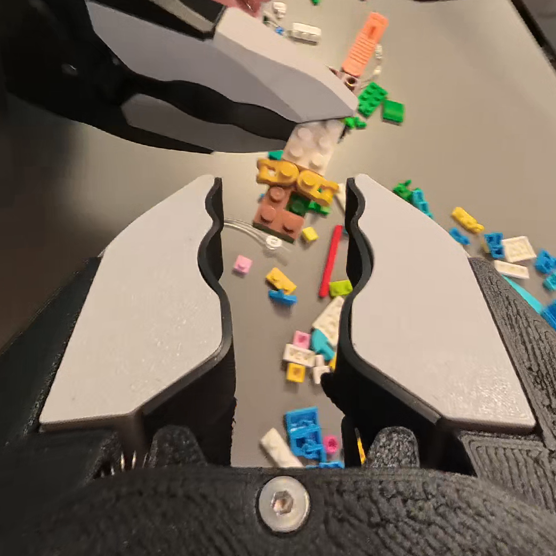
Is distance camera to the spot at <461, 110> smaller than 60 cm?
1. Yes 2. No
1
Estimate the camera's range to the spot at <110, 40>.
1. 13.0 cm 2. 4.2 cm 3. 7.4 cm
1
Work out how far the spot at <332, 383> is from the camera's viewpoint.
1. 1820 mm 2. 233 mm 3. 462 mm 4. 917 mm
2
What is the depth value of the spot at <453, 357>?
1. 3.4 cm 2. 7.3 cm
2
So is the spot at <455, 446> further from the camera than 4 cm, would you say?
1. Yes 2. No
1
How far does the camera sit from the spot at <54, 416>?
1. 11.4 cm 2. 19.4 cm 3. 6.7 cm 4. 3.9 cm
3
